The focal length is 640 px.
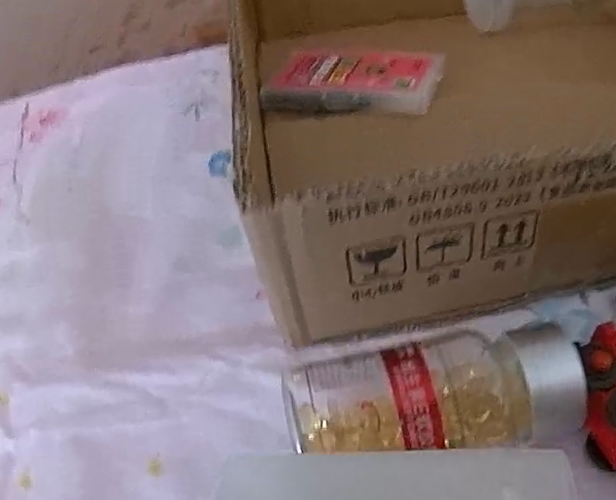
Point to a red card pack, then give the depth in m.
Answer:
[353,83], 0.324 m

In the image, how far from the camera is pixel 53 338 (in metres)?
0.266

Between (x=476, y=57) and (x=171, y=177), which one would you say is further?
(x=476, y=57)

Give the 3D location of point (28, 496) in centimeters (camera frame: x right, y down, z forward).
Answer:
(-11.0, 8.8, 21.6)

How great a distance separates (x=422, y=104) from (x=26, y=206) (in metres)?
0.218

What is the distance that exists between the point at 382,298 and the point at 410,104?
0.123 meters

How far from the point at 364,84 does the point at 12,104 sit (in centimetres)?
26.0

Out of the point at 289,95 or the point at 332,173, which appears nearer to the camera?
the point at 332,173

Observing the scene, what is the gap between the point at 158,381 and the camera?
0.245m

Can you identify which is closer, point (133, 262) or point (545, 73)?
point (133, 262)

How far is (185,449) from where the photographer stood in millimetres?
224

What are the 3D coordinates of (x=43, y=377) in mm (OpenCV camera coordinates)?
(-113, 49, 252)

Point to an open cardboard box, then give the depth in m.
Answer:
(534, 207), 0.211 m

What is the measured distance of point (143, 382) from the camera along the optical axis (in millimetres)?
245

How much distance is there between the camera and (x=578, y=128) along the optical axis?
0.302 metres

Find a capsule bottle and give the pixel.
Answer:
(422, 401)

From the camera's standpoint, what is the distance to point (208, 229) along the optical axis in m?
0.302

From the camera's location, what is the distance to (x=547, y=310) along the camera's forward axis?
0.810 feet

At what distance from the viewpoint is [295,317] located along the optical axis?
9.03 inches

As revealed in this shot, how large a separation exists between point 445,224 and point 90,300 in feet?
0.532
